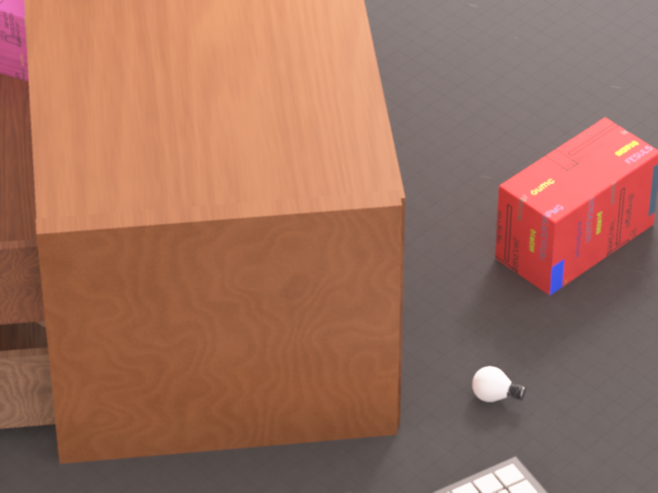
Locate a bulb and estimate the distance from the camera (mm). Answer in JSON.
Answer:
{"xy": [495, 385], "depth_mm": 2111}

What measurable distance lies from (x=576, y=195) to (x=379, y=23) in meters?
0.38

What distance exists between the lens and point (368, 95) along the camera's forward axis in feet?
6.68

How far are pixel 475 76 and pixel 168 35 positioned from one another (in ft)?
1.40

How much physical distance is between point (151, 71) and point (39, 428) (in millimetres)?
293

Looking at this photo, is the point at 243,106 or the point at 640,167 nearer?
the point at 243,106

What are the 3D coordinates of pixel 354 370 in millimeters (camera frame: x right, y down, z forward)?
(20, 94, 2050)

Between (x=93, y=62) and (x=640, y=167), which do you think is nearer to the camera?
(x=93, y=62)

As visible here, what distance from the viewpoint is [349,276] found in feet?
6.51

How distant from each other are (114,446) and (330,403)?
0.552ft

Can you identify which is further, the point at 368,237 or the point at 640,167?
the point at 640,167

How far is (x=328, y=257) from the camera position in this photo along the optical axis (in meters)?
1.97

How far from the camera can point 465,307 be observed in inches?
86.96

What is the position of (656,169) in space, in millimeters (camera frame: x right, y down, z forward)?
(270, -63, 2239)

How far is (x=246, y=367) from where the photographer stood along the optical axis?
6.676 ft

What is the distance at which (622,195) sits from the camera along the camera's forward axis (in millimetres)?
2220

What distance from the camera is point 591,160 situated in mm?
2221

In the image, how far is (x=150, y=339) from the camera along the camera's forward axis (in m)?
2.00
